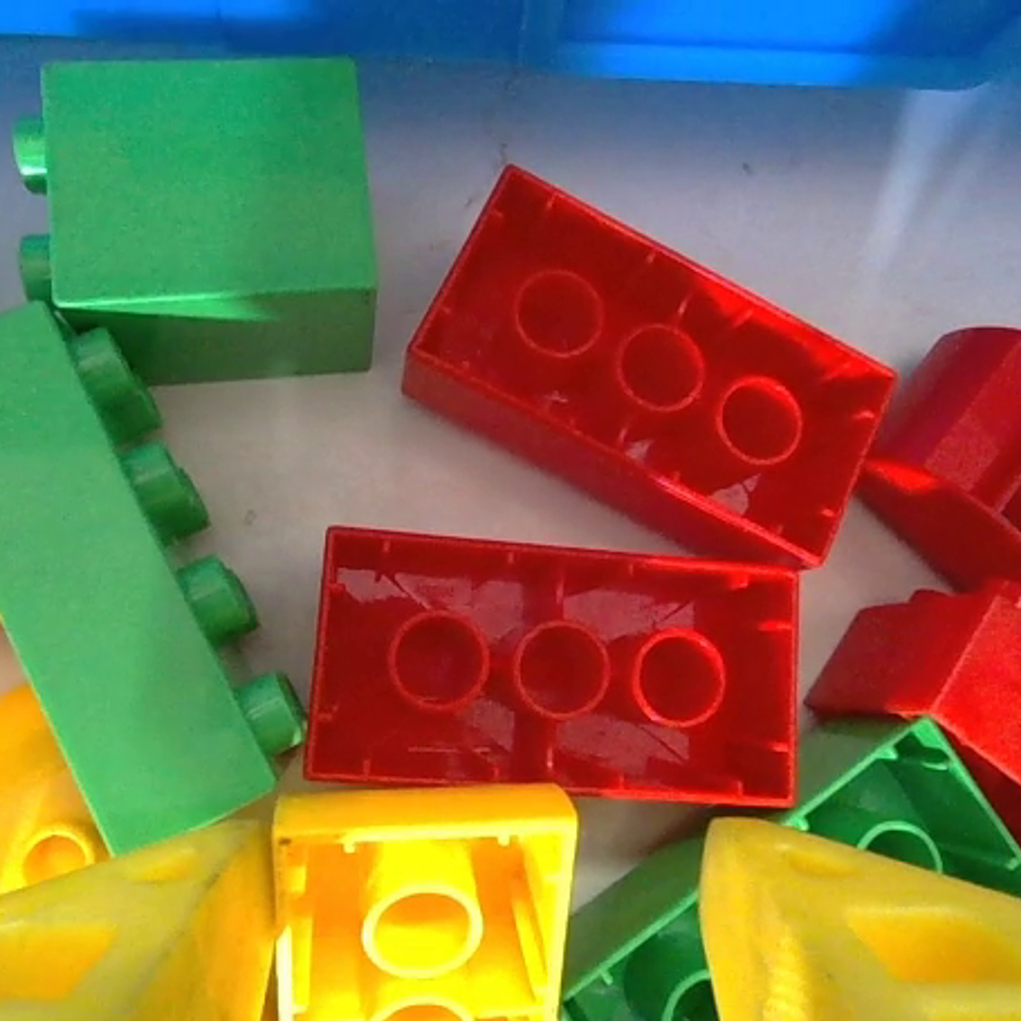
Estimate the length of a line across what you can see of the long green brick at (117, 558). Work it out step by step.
Physical size ≈ 2.9 cm
Edge pixels: (0, 614), (205, 517)
Size in pixels = √((205 − 0)² + (614 − 517)²) = 227 px
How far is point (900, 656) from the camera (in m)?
0.121
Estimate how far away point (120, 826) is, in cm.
9.6
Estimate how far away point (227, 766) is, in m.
0.098
